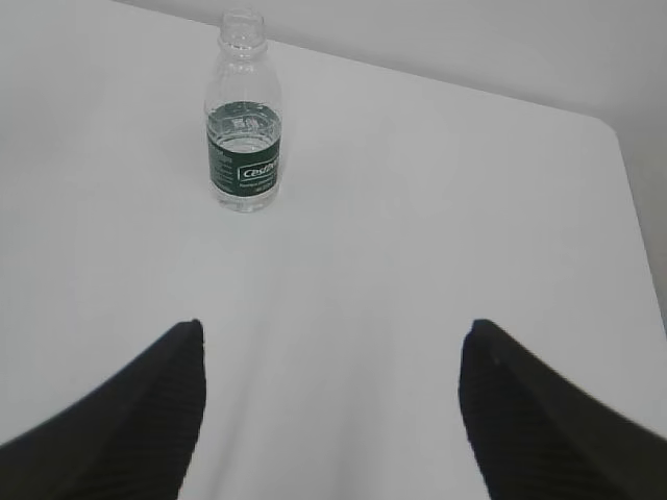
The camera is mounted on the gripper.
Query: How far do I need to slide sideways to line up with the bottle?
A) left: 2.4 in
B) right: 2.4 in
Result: A
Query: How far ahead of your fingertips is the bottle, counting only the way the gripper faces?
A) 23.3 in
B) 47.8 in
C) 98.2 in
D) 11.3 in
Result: D
